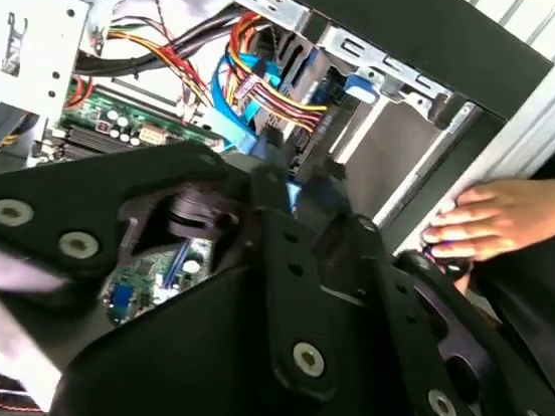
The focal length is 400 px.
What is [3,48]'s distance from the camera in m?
0.170

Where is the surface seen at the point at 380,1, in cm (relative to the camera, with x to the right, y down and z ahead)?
(4.6, -9.2, 17.3)

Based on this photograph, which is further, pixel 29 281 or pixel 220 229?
pixel 220 229

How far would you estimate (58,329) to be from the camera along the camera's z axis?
2.58 inches

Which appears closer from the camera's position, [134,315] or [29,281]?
[29,281]

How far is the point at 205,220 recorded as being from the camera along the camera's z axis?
11.4cm

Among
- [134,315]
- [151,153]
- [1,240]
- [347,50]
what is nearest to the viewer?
[1,240]

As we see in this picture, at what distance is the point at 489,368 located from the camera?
91 millimetres

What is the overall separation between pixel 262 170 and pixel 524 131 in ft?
1.417

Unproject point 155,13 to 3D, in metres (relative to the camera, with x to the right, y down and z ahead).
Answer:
(-0.097, -0.155, 0.308)

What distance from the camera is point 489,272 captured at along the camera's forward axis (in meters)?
0.672

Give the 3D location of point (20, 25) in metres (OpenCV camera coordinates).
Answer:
(-0.110, -0.078, 0.166)

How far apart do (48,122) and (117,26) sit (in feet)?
0.358

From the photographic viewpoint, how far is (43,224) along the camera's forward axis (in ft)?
0.219

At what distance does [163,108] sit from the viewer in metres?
0.354

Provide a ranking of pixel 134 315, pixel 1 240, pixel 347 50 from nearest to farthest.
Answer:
pixel 1 240 → pixel 347 50 → pixel 134 315

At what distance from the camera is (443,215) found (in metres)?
0.490

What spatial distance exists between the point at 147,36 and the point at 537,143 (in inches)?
17.13

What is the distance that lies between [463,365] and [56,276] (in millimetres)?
93

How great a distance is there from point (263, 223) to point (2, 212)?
5.1cm

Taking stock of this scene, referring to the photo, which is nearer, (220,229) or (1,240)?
(1,240)

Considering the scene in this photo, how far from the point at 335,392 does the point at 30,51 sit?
0.622 feet

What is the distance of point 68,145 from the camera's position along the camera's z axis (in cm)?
34.8
